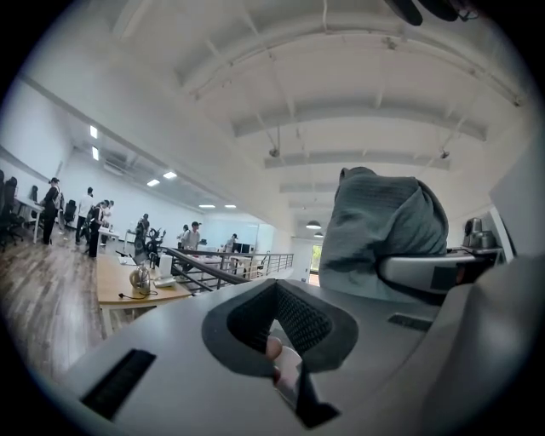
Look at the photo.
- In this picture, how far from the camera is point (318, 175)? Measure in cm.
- 399.8 centimeters
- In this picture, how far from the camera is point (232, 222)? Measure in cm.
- 566.6 centimeters
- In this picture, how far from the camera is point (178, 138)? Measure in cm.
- 148.1 centimeters
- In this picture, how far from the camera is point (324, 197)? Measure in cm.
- 495.9 centimeters
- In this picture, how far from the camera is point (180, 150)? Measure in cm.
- 155.1 centimeters
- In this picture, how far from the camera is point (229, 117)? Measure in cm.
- 212.4 centimeters
